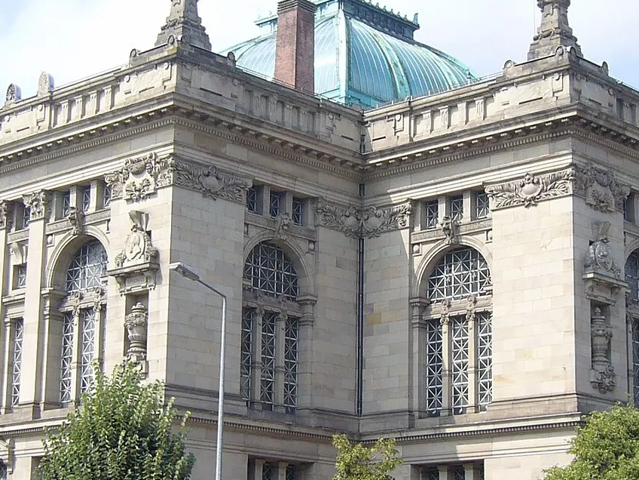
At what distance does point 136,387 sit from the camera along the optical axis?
1491 inches

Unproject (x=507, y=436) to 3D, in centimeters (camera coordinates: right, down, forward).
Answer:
(593, 619, 4860)

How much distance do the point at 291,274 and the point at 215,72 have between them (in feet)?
24.4

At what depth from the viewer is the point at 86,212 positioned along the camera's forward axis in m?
52.3

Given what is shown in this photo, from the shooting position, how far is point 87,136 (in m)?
51.9

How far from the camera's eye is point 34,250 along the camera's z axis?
176ft

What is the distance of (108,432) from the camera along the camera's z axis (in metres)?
36.4

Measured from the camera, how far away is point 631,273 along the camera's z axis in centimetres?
5238

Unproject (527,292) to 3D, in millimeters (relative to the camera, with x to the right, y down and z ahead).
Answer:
(6643, 1676, 49294)

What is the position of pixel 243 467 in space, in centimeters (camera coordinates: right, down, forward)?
(-243, 721, 4890)

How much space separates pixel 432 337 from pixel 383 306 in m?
2.14

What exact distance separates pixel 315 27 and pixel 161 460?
104 feet

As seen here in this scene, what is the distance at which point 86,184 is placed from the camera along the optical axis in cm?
5258

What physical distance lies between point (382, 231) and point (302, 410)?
710cm

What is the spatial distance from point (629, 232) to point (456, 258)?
5.87m

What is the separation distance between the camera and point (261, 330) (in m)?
51.5

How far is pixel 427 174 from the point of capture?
5324 centimetres

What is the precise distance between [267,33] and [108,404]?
3397 centimetres
